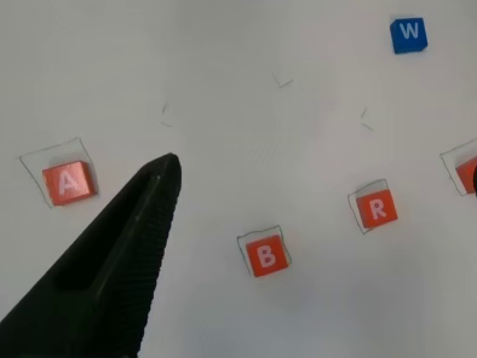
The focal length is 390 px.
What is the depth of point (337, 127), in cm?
37.2
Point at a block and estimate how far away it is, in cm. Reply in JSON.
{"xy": [68, 177], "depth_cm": 30.8}
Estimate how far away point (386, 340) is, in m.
0.363
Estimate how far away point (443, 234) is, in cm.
38.4
